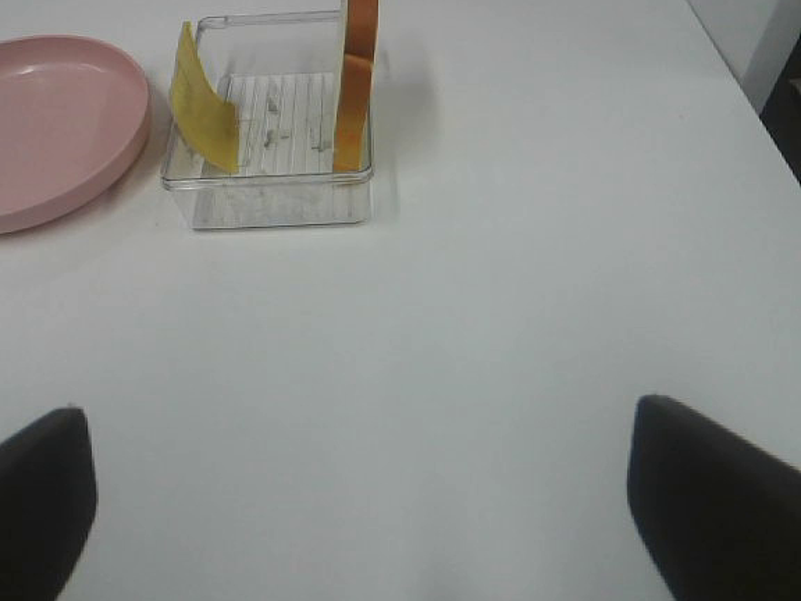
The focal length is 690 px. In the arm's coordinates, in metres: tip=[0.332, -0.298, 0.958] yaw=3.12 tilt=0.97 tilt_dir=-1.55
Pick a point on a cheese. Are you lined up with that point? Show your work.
Cheese: pixel (205, 107)
Spot straight below the gripper: below the image
Error right in the image ≈ -0.111 m
Error up in the image ≈ 0.336 m
Image right, in the arm's axes = (cos(yaw), sin(yaw)) = (cos(3.12), sin(3.12)) = (-1.000, 0.022)
Image up, in the arm's axes = (-sin(yaw), cos(yaw)) = (-0.022, -1.000)
Move = error right * image right + error up * image up = -0.111 * (-1.000, 0.022) + 0.336 * (-0.022, -1.000) = (0.104, -0.338) m
Goal = tip + move = (0.332, -0.298) + (0.104, -0.338) = (0.436, -0.636) m
Distance to move = sqrt(0.104^2 + (-0.338)^2) = 0.354 m
Lined up (within 0.02 m)? 0.354 >= 0.02, so no
